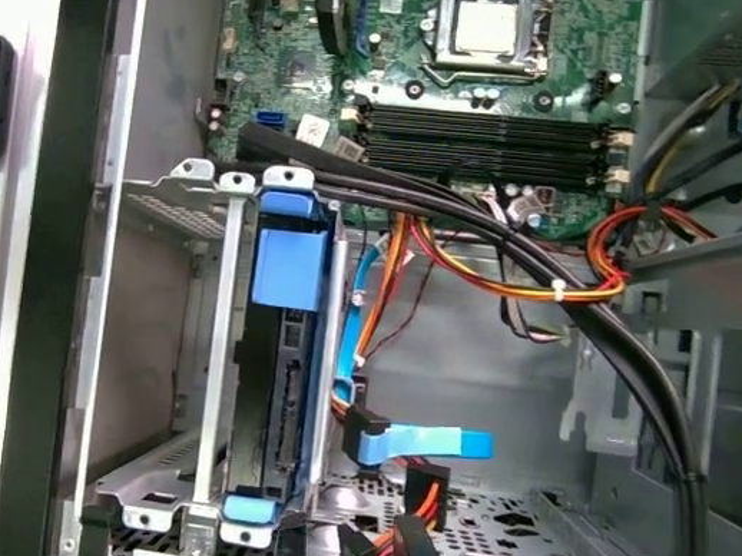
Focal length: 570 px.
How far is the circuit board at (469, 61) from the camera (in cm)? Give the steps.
Real size ≈ 24.7 cm
Opposite edges: (219, 61), (639, 61)
Size in pixels = 639 - 219 = 420 px
Distance from the camera = focal length × real size / size in pixels = 570 × 24.7 / 420 = 33.5 cm
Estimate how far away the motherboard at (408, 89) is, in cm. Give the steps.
Real size ≈ 24.6 cm
Opposite edges: (216, 77), (635, 104)
Size in pixels = √((635 - 216)² + (104 - 77)²) = 420 px
Distance from the camera = focal length × real size / size in pixels = 570 × 24.6 / 420 = 33.4 cm
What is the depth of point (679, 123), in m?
0.31
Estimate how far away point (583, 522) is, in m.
0.30
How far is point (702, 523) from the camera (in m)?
0.20
